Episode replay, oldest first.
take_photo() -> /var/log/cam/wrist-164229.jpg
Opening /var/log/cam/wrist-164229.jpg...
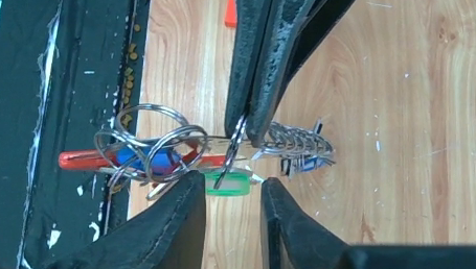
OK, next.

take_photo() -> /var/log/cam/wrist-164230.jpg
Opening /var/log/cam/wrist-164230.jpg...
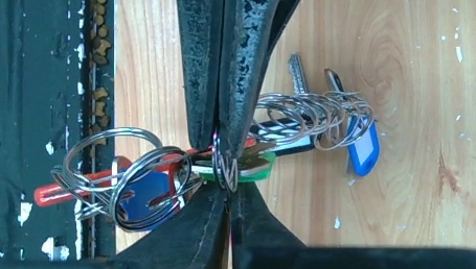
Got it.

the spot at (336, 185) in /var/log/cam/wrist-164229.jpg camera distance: 38.4 centimetres.
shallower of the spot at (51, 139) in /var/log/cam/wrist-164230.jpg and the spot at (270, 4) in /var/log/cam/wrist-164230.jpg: The spot at (270, 4) in /var/log/cam/wrist-164230.jpg.
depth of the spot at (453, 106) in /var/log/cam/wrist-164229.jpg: 39.4 centimetres.
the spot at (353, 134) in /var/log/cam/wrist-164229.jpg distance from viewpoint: 39.1 centimetres.
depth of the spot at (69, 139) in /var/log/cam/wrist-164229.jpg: 39.4 centimetres.
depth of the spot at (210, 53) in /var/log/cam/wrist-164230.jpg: 8.7 centimetres.
